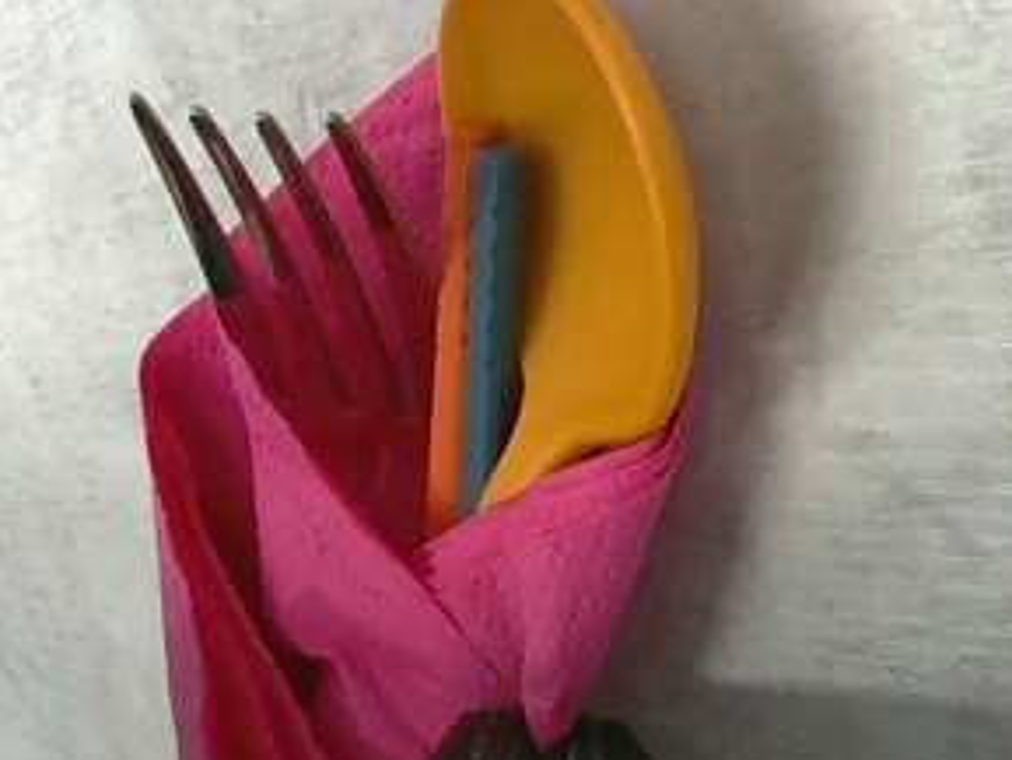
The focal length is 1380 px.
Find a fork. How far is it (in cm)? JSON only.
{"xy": [330, 337], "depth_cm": 15.2}
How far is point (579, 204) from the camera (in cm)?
12.5
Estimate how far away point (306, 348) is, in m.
0.153
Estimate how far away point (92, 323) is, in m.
0.213
